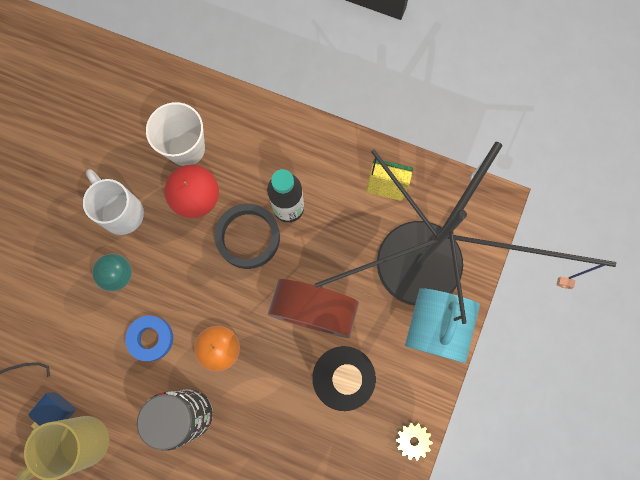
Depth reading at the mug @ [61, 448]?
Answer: 90.1 centimetres
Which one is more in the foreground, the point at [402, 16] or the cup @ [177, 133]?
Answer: The cup @ [177, 133]
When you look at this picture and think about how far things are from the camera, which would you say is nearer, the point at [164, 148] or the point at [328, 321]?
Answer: The point at [328, 321]
